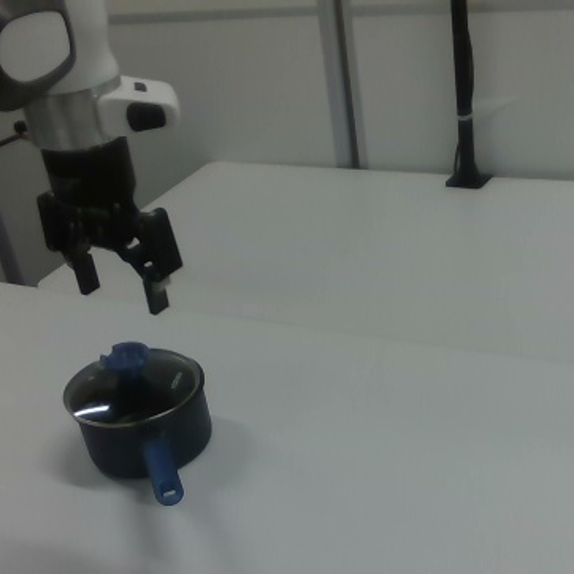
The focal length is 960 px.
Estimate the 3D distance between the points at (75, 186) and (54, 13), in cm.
15.7
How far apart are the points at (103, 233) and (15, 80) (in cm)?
19.1
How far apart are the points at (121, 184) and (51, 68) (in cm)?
14.0
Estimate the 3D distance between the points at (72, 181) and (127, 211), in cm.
5.7
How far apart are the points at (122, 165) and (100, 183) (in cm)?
2.7
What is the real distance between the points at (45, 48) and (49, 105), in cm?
7.5
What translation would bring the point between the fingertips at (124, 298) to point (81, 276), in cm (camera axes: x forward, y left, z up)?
0.4, 4.3, 2.2
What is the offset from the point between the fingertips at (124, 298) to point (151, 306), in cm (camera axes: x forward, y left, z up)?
-3.6, -3.3, -1.1
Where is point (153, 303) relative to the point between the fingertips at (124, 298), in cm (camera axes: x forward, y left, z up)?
-3.7, -3.5, -0.8
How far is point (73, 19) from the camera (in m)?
0.761
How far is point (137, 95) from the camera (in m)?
0.815
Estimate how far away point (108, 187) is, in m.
0.847
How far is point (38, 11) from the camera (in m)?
0.709
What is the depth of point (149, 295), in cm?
90.2
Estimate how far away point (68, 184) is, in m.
0.840
